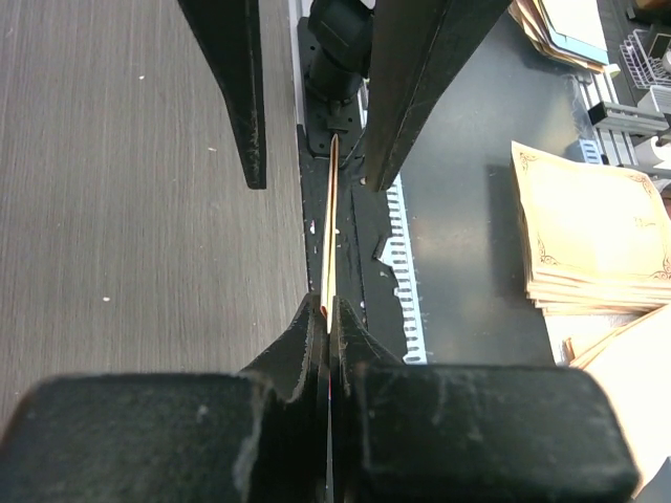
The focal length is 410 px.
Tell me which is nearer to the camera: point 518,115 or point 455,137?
point 455,137

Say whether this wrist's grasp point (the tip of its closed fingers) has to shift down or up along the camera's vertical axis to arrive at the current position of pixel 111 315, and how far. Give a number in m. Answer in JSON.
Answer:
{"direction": "down", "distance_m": 0.037}

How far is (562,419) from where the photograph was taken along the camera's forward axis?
3.2 centimetres

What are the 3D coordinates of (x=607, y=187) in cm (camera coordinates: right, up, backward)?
(39.0, 9.6, -58.7)

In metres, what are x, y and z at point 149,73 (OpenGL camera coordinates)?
(-0.204, 0.196, -0.444)

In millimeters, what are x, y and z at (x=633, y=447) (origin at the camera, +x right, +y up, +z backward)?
(339, -222, -465)

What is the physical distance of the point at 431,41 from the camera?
0.303 feet

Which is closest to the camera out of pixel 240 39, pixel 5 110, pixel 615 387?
pixel 240 39

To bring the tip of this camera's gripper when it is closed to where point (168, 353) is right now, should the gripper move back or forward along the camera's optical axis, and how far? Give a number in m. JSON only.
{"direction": "forward", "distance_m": 0.223}

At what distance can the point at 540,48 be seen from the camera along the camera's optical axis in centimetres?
66.4

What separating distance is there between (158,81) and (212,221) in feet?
0.562

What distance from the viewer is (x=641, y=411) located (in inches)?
19.18

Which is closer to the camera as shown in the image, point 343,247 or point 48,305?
point 48,305

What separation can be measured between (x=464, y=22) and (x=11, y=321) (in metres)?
0.405

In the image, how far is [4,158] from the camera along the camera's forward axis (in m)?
0.373

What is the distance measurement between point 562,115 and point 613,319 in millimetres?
327

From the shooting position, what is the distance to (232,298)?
15.95 inches

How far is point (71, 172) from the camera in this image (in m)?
0.389

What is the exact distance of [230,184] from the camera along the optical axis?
0.438 metres

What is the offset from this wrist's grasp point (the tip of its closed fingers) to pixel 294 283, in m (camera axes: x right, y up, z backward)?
(-0.041, -0.013, -0.281)

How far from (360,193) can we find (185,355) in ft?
0.847

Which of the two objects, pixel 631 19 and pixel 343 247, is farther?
pixel 631 19

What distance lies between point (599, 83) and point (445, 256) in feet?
1.625

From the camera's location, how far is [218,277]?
40.6 cm

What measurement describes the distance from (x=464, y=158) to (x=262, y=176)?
48.7cm

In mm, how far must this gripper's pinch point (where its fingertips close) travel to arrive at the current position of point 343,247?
312

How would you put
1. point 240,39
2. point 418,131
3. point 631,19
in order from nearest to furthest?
point 240,39 → point 418,131 → point 631,19
